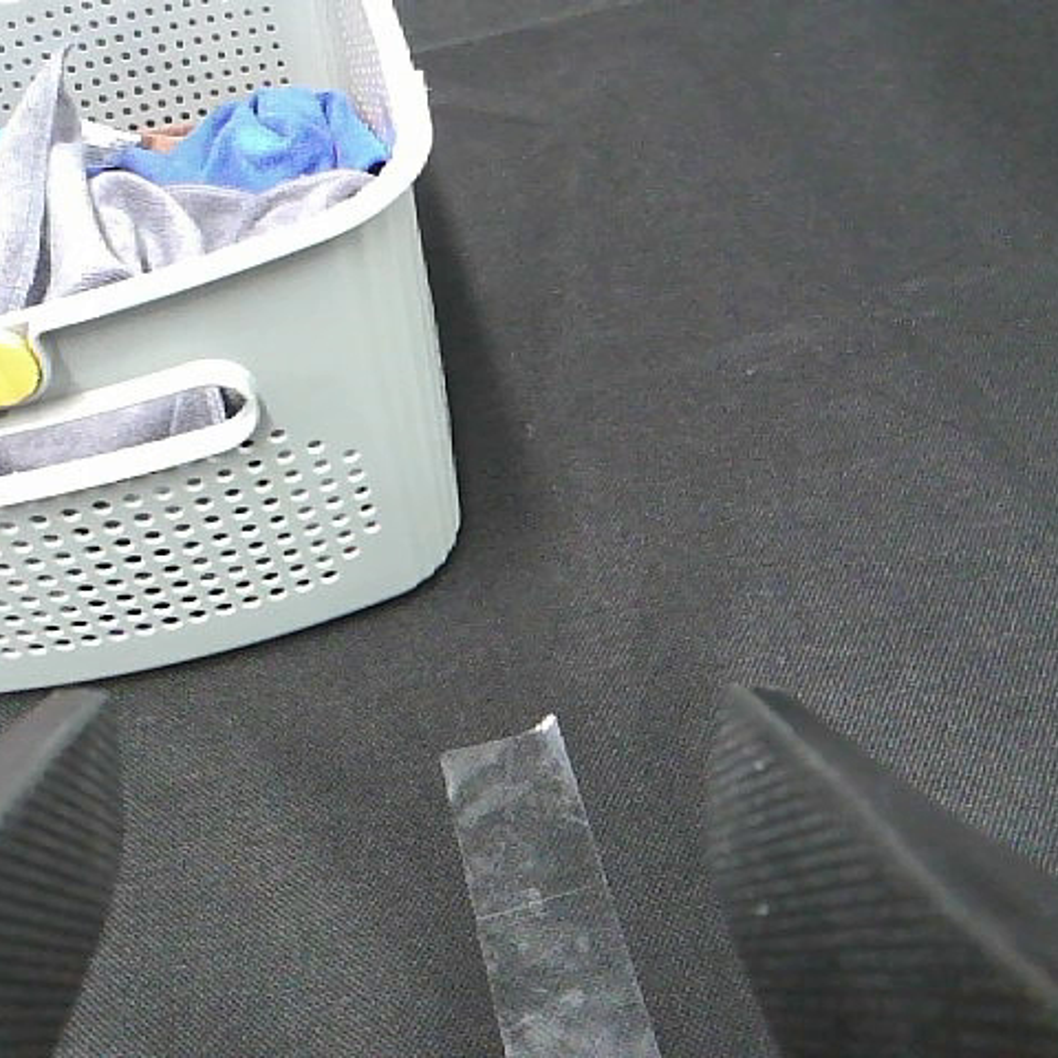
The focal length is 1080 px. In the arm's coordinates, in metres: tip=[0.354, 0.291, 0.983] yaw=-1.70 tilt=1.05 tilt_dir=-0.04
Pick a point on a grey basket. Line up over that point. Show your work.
Grey basket: at (155, 554)
Spot straight below the gripper: below the image
Offset right in the image: about -0.111 m
Offset up in the image: about 0.164 m
Image right, in the arm's axes = (cos(yaw), sin(yaw)) = (cos(-1.70), sin(-1.70)) = (-0.129, -0.992)
Image up, in the arm's axes = (-sin(yaw), cos(yaw)) = (0.992, -0.129)
Move = offset right * image right + offset up * image up = -0.111 * (-0.129, -0.992) + 0.164 * (0.992, -0.129) = (0.177, 0.089) m
Goal = tip + move = (0.354, 0.291) + (0.177, 0.089) = (0.531, 0.380) m
Distance to move = sqrt(0.177^2 + 0.089^2) = 0.198 m
Lined up to begin with (within 0.02 m)? 0.198 >= 0.02, so no
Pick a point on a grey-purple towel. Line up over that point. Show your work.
Grey-purple towel: at (133, 232)
Spot straight below the gripper: below the image
Offset right in the image: about -0.133 m
Offset up in the image: about 0.307 m
Image right, in the arm's axes = (cos(yaw), sin(yaw)) = (cos(-1.70), sin(-1.70)) = (-0.129, -0.992)
Image up, in the arm's axes = (-sin(yaw), cos(yaw)) = (0.992, -0.129)
Move = offset right * image right + offset up * image up = -0.133 * (-0.129, -0.992) + 0.307 * (0.992, -0.129) = (0.322, 0.092) m
Goal = tip + move = (0.354, 0.291) + (0.322, 0.092) = (0.676, 0.383) m
Distance to move = sqrt(0.322^2 + 0.092^2) = 0.335 m
Lined up to begin with (within 0.02 m)? 0.335 >= 0.02, so no
